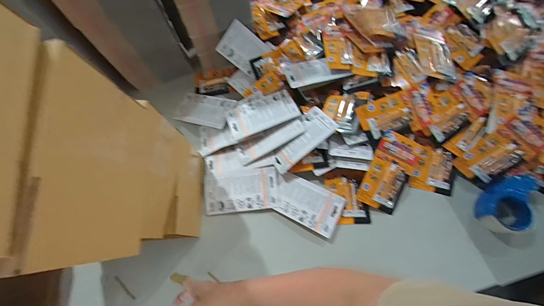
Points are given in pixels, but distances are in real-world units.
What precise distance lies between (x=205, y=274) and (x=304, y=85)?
21.98 inches

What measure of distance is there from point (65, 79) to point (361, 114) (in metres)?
0.59

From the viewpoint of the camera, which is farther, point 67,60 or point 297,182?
point 297,182

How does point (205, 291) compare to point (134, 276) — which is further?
point (134, 276)

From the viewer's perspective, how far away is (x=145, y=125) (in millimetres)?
394

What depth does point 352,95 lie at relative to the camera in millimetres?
641

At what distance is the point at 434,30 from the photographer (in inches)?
26.64

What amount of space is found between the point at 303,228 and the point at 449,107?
0.49 metres

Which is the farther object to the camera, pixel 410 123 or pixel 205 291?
pixel 410 123

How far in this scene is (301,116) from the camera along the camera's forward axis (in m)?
0.68

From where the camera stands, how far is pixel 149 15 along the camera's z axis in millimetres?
602

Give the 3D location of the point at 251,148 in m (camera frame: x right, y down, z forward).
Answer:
(-0.058, -0.013, 0.661)

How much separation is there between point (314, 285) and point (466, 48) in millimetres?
795

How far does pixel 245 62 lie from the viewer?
743 millimetres

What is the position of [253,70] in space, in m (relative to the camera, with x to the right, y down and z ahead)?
(-0.058, -0.265, 0.752)

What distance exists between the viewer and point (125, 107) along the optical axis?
343mm

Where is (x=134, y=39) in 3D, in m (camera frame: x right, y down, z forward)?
(-0.377, -0.309, 0.641)

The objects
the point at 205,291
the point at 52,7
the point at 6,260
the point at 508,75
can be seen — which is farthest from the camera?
the point at 508,75

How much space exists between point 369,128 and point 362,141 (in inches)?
1.52

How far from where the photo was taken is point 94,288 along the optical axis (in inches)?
22.35

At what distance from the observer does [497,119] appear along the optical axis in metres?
0.59

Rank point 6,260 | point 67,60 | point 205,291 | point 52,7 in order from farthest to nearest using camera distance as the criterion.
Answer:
point 52,7
point 205,291
point 67,60
point 6,260

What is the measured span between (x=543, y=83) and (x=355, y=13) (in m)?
0.55
